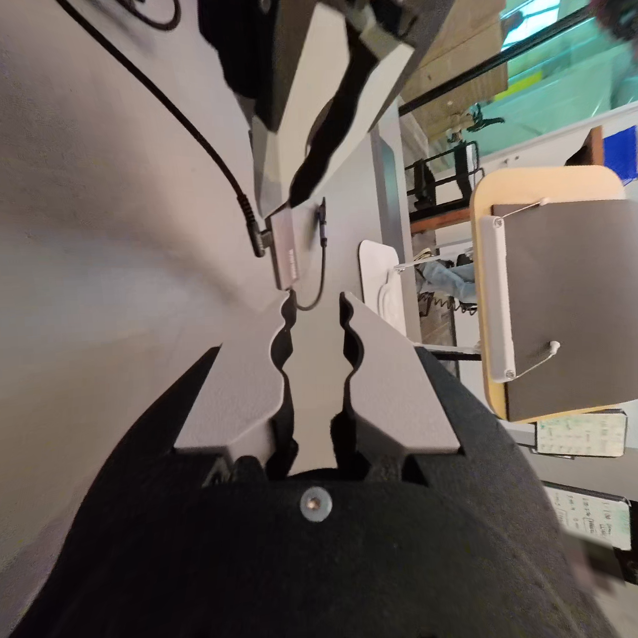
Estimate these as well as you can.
**Question:** Figure out the depth difference between point 360,114 and the closer point 189,453
**Answer:** 75 millimetres

**Question:** Tell me the distance from the viewpoint to point 402,580.
**Answer:** 41 millimetres

**Question:** Estimate the distance from the camera to point 433,299.
**Answer:** 3069 millimetres

